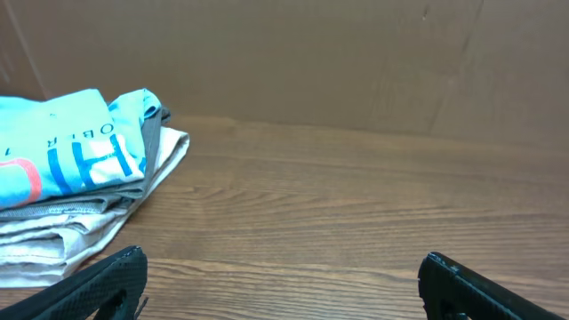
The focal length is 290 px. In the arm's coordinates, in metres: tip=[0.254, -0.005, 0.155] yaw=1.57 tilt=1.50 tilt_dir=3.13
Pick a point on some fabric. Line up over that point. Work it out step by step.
Fabric: pixel (48, 244)
Where the gripper would land: below the picture
Gap right in the picture ≈ -0.196 m
Gap up in the picture ≈ 0.118 m
Picture right, in the arm's axes = (cos(yaw), sin(yaw)) = (cos(1.57), sin(1.57)) = (0.001, 1.000)
Picture up, in the arm's axes = (-sin(yaw), cos(yaw)) = (-1.000, 0.001)
Move = gap right × picture right + gap up × picture up = -0.196 × (0.001, 1.000) + 0.118 × (-1.000, 0.001) = (-0.118, -0.196) m
New position = tip + move = (0.254, -0.005) + (-0.118, -0.196) = (0.136, -0.201) m
Distance to move = √((-0.118)² + (-0.196)²) = 0.229 m
Lined up before the move (within 0.02 m)? 0.229 ≥ 0.02, so no
